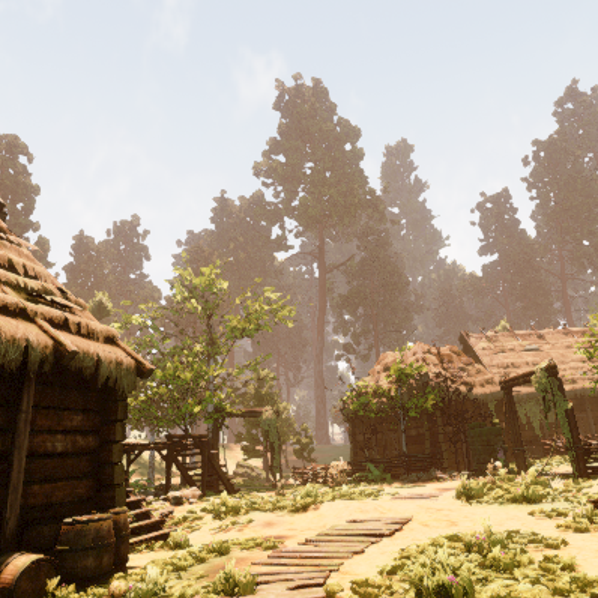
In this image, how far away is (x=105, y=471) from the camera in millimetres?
8980

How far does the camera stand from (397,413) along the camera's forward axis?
23.9 metres

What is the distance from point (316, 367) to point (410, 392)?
133 feet

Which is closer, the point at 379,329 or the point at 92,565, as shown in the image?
the point at 92,565

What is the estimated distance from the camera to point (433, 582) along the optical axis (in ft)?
16.1

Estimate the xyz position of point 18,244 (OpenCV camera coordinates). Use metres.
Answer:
(-6.29, -1.28, 11.54)

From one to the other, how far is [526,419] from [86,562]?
81.8 ft

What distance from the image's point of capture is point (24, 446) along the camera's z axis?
24.8 ft

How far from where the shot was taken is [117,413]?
9.24 m

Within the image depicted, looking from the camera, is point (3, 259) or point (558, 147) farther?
point (558, 147)

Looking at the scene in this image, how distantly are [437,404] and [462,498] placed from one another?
9291mm

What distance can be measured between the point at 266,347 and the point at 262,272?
11011 mm

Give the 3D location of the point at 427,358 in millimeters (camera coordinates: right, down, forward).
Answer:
(6690, 2996, 24235)

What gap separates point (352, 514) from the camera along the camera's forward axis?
424 inches

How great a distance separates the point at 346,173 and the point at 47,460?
6152 cm

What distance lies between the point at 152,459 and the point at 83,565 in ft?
82.3

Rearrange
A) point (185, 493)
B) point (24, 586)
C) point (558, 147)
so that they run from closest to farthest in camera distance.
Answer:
point (24, 586) → point (185, 493) → point (558, 147)

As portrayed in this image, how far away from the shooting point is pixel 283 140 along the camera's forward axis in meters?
67.6

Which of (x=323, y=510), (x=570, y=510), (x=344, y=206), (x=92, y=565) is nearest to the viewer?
(x=92, y=565)

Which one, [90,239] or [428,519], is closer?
[428,519]

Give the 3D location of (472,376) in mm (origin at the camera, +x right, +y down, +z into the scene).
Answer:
(9310, 4063, 24910)

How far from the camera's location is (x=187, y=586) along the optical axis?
6155 millimetres

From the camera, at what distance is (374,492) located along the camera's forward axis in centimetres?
1510
